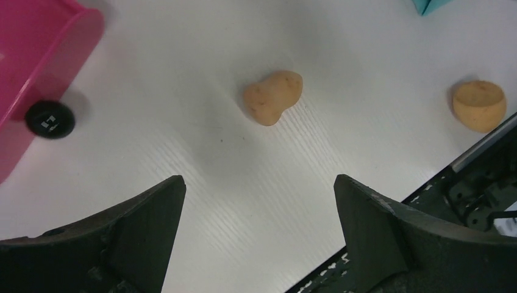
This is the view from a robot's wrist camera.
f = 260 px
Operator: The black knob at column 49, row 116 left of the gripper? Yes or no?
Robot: Yes
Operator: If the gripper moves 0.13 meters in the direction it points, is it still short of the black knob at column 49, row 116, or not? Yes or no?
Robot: No
